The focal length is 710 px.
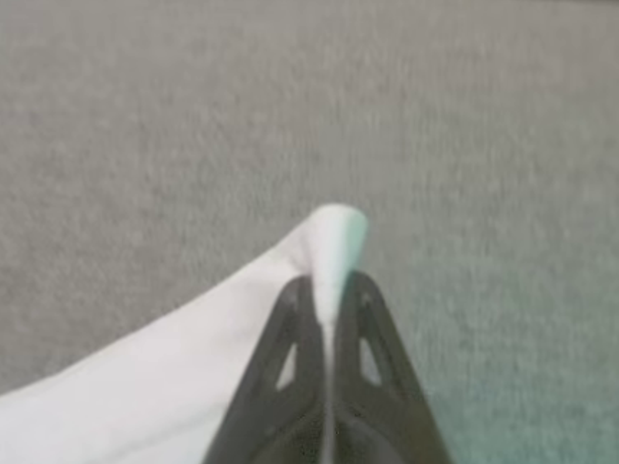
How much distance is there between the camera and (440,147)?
15.1 cm

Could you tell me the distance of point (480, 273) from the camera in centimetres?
13.2

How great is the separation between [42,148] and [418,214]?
83 millimetres

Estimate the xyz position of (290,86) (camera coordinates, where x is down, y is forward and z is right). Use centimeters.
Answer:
(-3.4, 16.4, -0.4)

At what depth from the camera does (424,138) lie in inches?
6.01

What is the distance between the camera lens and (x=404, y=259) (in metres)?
0.134

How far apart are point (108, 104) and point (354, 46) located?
0.060 m

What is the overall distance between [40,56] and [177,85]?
0.126 feet

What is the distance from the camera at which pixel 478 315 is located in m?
0.127

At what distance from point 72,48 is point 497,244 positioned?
115 millimetres

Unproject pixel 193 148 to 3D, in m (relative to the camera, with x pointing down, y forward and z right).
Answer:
(-0.018, 0.153, -0.025)

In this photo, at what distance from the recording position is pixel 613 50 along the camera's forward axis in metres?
0.169

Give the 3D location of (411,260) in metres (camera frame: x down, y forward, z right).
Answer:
(0.005, 0.134, 0.019)

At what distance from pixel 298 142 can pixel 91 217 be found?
46 mm

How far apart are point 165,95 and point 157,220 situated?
3.7 cm

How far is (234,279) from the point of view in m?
0.131

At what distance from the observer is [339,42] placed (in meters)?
0.174

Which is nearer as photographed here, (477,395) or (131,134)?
(477,395)

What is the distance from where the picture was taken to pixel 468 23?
17.8 cm
